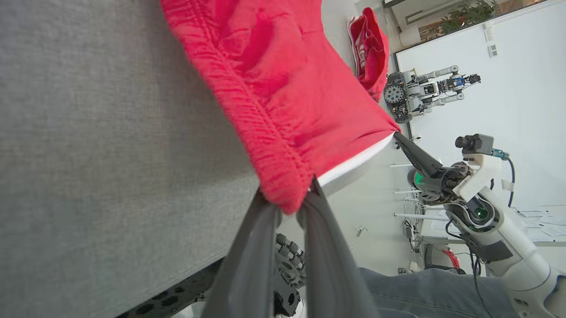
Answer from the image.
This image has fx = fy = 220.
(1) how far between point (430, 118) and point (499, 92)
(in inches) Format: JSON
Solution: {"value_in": 35.3}
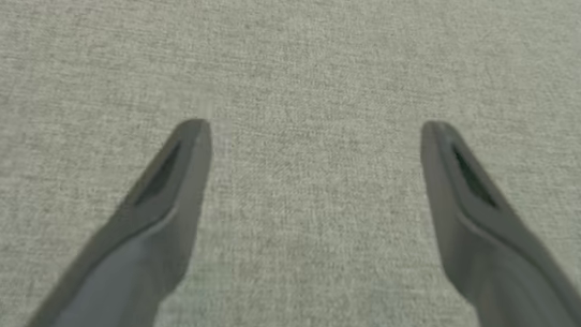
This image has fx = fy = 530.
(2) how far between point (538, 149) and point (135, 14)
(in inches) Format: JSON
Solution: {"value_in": 6.2}
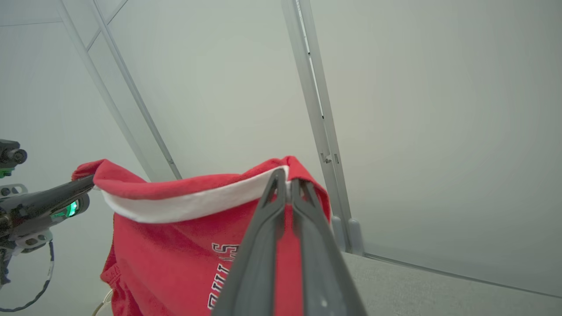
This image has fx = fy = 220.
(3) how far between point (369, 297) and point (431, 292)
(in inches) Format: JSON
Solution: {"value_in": 4.4}
